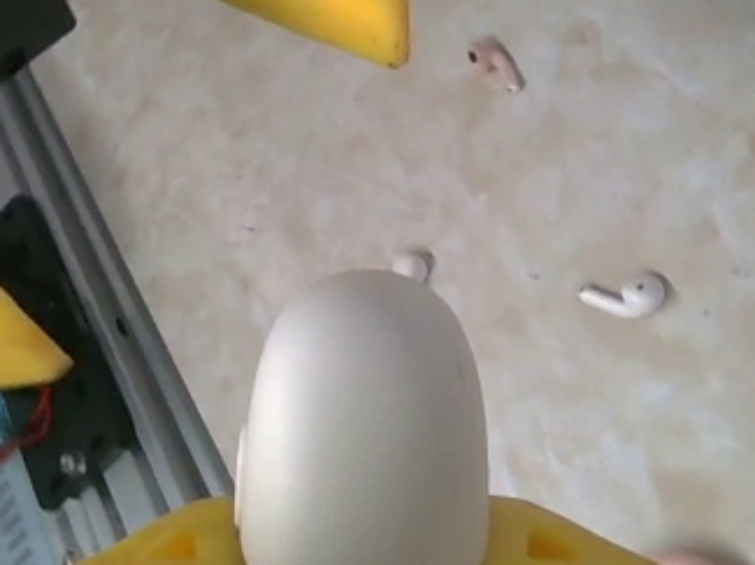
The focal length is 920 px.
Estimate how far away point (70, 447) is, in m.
0.494
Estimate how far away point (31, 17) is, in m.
0.185
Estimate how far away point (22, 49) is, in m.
0.188
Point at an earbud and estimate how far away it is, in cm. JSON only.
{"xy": [644, 294], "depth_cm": 35.2}
